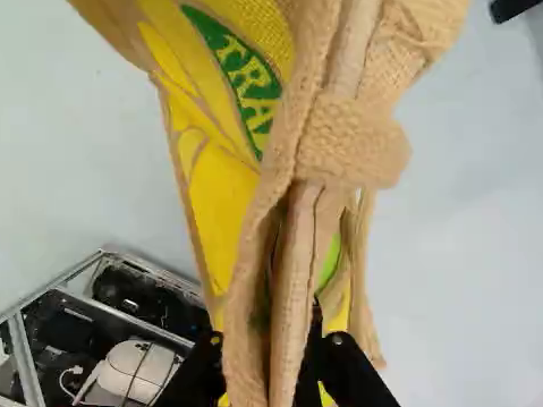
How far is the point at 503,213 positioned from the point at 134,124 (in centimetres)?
123.5

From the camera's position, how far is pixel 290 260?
0.275 feet

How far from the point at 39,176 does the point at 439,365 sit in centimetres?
153.8

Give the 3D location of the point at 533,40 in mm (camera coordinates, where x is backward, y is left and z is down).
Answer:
(-836, -805, -501)

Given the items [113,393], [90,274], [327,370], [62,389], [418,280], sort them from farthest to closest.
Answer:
1. [418,280]
2. [90,274]
3. [62,389]
4. [113,393]
5. [327,370]

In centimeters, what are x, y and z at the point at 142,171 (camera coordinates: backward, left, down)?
(-81.2, 37.9, -9.1)

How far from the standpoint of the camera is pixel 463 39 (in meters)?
0.818

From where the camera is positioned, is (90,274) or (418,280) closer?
(90,274)

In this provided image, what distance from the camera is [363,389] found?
96mm

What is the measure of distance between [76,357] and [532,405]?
176.8 centimetres

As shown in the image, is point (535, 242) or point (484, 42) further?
point (535, 242)

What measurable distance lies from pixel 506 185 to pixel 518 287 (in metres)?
0.413

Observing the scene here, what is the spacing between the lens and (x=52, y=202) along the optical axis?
2.642ft

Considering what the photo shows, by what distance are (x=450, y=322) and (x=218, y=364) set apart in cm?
118.5

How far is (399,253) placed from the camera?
0.921 m

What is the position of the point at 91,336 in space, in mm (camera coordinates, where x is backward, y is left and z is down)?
(-506, 349, 257)

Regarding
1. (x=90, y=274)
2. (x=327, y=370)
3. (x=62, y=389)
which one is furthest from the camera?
(x=90, y=274)

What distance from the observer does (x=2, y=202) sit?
2.604 feet

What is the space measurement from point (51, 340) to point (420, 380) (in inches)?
48.13

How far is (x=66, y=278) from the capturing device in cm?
56.3

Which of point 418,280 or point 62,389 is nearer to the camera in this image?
point 62,389

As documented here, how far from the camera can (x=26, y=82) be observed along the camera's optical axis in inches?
29.62

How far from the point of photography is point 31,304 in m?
0.467
